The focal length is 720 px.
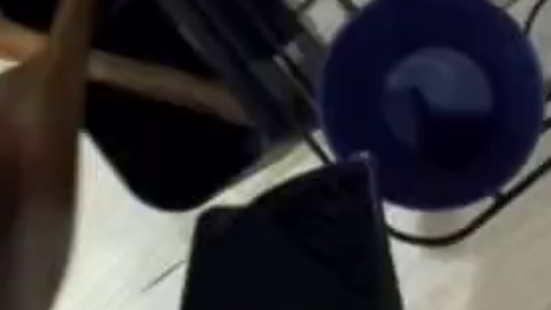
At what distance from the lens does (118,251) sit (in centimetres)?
39.6

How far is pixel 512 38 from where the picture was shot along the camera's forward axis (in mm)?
237

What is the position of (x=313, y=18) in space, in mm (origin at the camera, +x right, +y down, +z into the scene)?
(19, -69, 364)

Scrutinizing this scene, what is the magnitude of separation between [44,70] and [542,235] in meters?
0.25

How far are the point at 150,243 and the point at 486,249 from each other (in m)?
0.17

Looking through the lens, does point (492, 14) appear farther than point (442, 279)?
No

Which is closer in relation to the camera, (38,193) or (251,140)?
(38,193)

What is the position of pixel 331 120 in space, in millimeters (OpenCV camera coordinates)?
(20, -12, 251)

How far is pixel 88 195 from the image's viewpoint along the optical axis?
1.304ft

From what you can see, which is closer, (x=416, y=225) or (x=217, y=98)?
(x=217, y=98)

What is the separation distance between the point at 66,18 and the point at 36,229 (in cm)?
9.4

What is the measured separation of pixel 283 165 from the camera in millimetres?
372

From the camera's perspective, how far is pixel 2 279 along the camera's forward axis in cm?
17.0

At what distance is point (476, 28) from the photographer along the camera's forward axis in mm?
254

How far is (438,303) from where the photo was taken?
0.36 m

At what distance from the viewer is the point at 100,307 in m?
0.40

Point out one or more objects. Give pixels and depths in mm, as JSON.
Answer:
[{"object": "cup", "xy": [434, 94], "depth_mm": 283}]

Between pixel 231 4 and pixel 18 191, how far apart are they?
165mm
